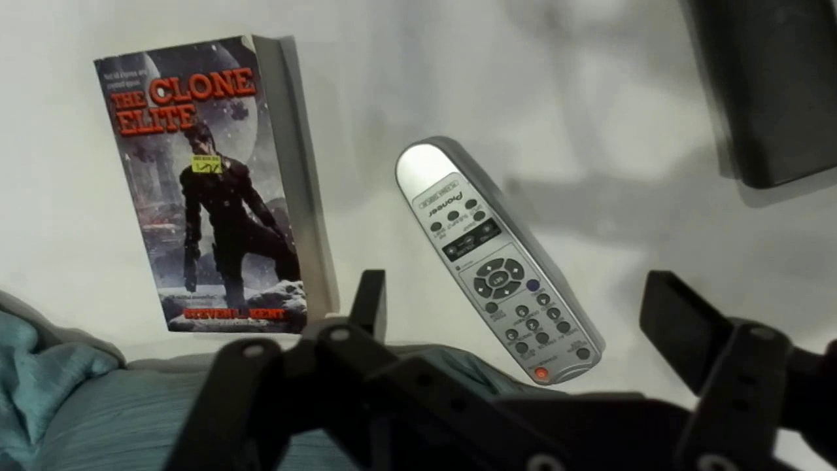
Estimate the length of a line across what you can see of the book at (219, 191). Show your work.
Actual size ≈ 11.2 cm
Edges: (134, 206), (315, 176)
Size in pixels = √((315 - 134)² + (206 - 176)²) = 183 px
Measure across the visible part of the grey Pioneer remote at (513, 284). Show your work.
Actual size ≈ 16.6 cm
Edges: (410, 145), (580, 374)
Size in pixels = √((580 - 410)² + (374 - 145)²) = 285 px
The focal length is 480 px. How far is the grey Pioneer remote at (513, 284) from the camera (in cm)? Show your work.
Depth = focal length · actual size / size in pixels = 480 · 16.6 / 285 = 28.0 cm
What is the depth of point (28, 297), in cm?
36.5
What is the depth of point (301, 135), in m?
0.287
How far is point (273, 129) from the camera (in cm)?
26.1
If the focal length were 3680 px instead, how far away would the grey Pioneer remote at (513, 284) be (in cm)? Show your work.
Depth = focal length · actual size / size in pixels = 3680 · 16.6 / 285 = 214.3 cm
